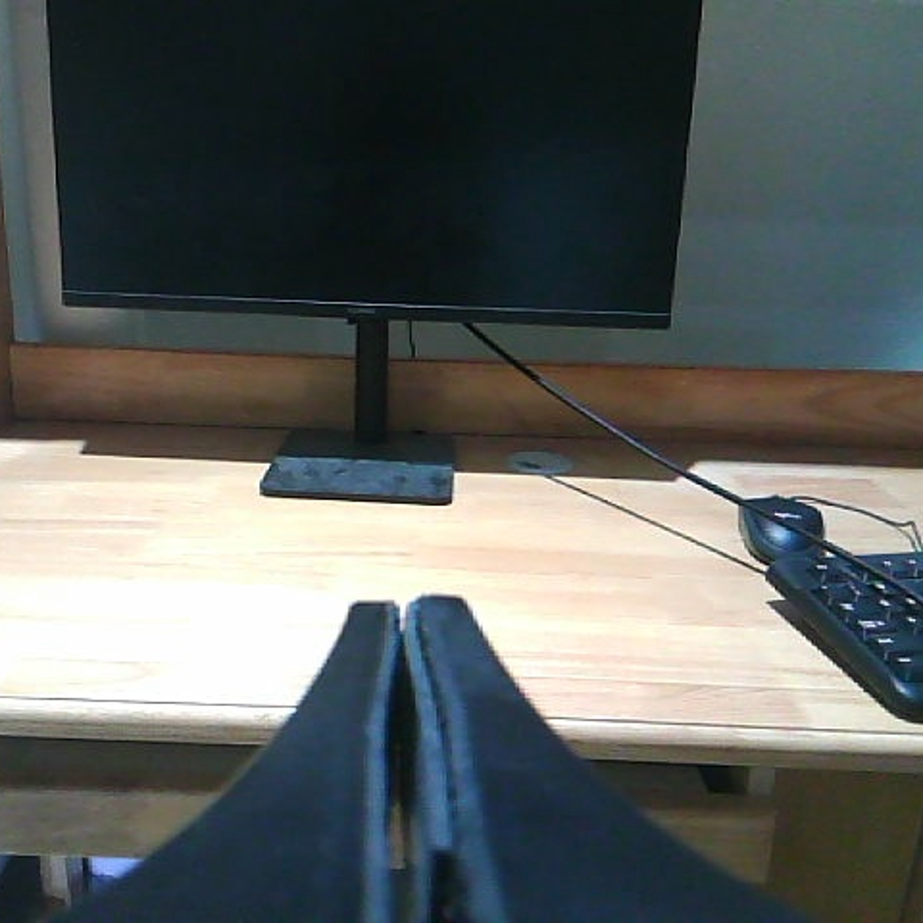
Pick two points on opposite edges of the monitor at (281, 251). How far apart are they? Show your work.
Actual span ≈ 53.9 cm
Opposite edges: (60, 251), (675, 251)
Span in pixels = 675 − 60 = 615 px
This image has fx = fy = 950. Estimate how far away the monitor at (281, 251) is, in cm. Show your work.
Distance = focal length × actual span ÷ span in pixels = 950 × 53.9 ÷ 615 = 83.3 cm
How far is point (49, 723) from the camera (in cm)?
54.4
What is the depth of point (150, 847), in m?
0.578
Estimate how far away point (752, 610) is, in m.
0.675
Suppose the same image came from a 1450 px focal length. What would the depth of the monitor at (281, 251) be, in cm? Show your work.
Distance = focal length × actual span ÷ span in pixels = 1450 × 53.9 ÷ 615 = 127.1 cm
